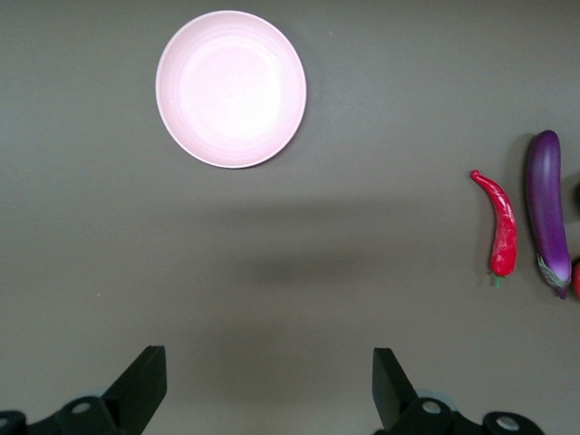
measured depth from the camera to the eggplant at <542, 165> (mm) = 471
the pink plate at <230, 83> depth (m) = 0.474
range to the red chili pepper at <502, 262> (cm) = 50.7
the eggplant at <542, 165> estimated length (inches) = 9.1
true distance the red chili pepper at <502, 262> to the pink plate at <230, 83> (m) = 0.461
